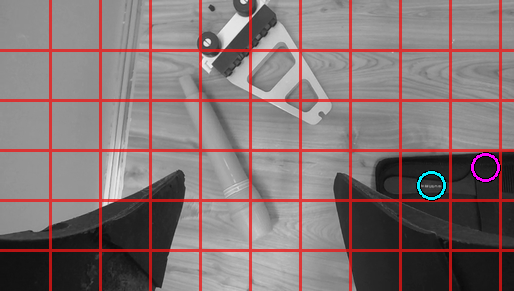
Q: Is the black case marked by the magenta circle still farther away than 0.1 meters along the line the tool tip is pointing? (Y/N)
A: N.
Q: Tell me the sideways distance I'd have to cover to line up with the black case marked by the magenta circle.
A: 0.242 meters right.
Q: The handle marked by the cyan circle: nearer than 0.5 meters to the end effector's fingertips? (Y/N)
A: Y.
